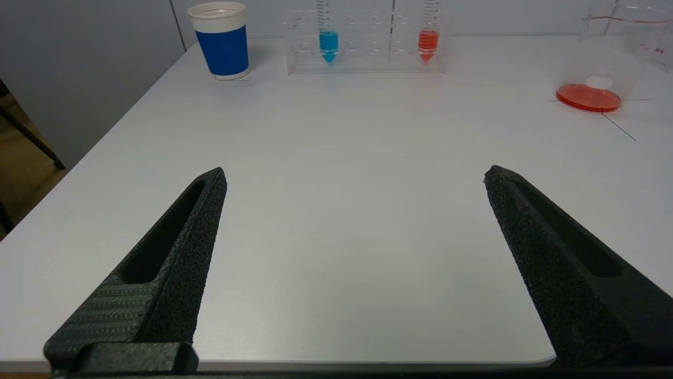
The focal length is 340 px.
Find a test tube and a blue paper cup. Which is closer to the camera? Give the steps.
Test tube: at (328, 37), depth ≈ 49.8 cm
Blue paper cup: at (218, 17), depth ≈ 44.7 cm
Depths: 44.7 < 49.8
Closer to the camera: blue paper cup
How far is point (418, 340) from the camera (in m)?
0.213
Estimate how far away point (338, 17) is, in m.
0.566
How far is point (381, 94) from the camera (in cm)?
46.4
